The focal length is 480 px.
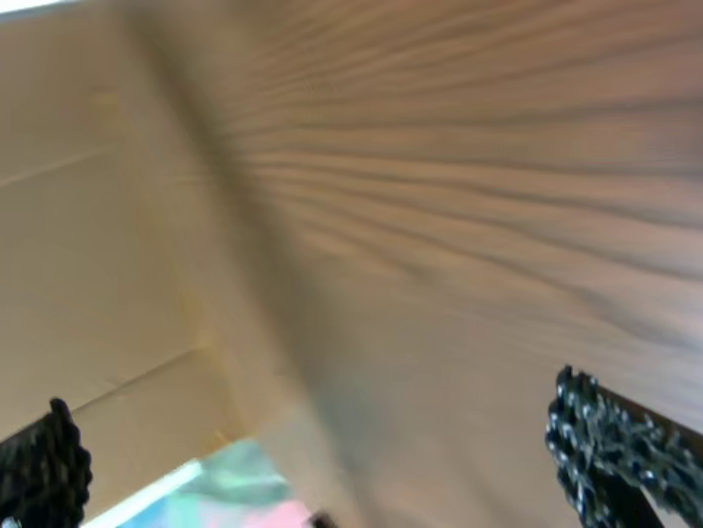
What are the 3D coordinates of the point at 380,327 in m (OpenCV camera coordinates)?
(0.015, 0.035, 0.263)

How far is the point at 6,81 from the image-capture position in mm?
649

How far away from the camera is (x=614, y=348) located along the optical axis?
146 millimetres

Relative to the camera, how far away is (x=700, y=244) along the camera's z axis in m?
0.12

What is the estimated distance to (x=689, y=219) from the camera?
115 mm

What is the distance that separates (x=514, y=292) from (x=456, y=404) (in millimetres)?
82

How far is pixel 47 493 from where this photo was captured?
80mm

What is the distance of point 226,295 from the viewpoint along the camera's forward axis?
559mm

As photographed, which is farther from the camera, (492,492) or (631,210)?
(492,492)

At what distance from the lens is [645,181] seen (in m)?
0.12

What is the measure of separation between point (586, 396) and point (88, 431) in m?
0.89

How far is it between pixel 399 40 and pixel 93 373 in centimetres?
79.9

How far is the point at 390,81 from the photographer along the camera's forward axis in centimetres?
17.7

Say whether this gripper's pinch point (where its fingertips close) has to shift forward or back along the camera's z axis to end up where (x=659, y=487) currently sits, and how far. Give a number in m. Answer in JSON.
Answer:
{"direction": "back", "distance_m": 0.024}

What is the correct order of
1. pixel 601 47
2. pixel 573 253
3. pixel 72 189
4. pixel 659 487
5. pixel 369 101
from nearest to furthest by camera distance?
pixel 659 487 < pixel 601 47 < pixel 573 253 < pixel 369 101 < pixel 72 189

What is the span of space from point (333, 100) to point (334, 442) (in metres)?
0.31

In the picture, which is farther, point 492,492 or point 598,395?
point 492,492

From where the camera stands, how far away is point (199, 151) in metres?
0.41

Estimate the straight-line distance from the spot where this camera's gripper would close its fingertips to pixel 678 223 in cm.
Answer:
9.9

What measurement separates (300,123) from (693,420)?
0.20 meters

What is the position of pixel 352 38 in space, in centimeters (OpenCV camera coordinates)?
(0.0, -8.7, 18.5)

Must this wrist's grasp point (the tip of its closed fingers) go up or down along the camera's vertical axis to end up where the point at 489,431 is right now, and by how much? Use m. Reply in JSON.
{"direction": "down", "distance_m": 0.039}

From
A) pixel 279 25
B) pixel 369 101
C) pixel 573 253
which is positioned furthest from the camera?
pixel 279 25

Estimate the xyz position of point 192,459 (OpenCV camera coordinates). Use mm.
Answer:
(-306, 377, 886)

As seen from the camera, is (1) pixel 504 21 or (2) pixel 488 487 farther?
(2) pixel 488 487

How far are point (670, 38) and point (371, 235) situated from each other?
14.3 cm

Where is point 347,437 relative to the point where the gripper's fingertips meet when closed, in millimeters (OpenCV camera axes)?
(7, 105, 290)
